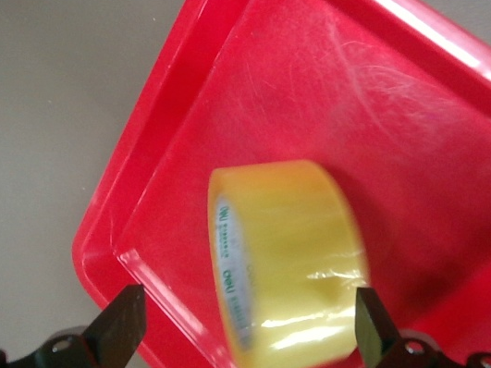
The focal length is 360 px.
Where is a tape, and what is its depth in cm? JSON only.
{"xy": [285, 302], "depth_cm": 15.7}
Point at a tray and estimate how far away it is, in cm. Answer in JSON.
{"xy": [396, 127], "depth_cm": 21.3}
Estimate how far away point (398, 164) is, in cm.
21.7
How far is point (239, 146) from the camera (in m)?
0.262
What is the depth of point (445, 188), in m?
0.208
